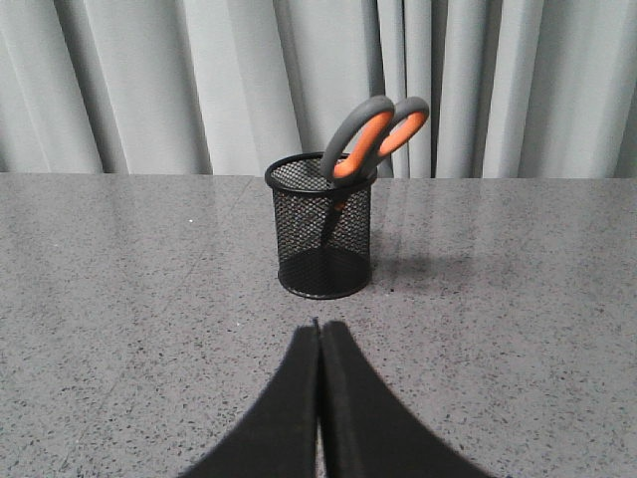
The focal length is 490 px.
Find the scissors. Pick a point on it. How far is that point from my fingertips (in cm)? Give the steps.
Where the fingertips would meet: pixel (325, 361), depth ≈ 11.7 cm
Scissors: pixel (376, 114), depth ≈ 28.6 cm
Forward = object depth - fingertip depth = 28.6 - 11.7 = 16.9 cm
Right of the fingertips ≈ 3.1 cm
Down from the fingertips ≈ -9.9 cm
Distance = √(forward² + right² + down²) = √(16.9² + 3.1² + (-9.9)²) = 19.8 cm
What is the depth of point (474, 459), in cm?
26.0
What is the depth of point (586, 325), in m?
0.354
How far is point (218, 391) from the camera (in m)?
0.309
